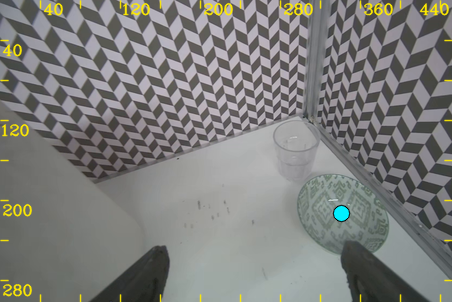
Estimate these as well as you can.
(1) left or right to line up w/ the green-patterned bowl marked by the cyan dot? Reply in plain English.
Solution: My answer: right.
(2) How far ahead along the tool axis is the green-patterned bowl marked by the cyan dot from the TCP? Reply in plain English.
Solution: 15.9 cm or so.
